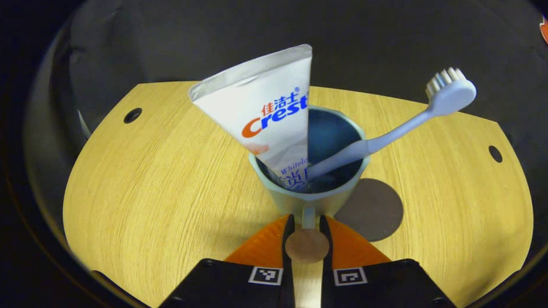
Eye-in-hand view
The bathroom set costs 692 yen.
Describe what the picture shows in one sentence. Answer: A gripper with orange fingers is in front of a pale cup holding a Crest toothpaste tube and a toothbrush, on a light wooden surface with a dark round disc beside the cup.
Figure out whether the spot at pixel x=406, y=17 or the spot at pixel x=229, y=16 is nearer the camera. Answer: spot at pixel x=406, y=17
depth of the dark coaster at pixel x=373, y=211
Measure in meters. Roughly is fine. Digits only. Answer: 0.20
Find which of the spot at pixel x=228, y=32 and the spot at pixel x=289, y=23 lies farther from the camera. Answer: spot at pixel x=228, y=32
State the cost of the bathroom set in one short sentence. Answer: The bathroom set costs 692 yen.
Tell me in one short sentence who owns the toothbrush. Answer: I can't tell from the photo who owns the toothbrush.
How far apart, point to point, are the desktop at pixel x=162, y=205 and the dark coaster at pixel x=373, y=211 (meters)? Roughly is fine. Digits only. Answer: 0.28
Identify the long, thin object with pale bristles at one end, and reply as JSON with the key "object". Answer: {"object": "toothbrush"}
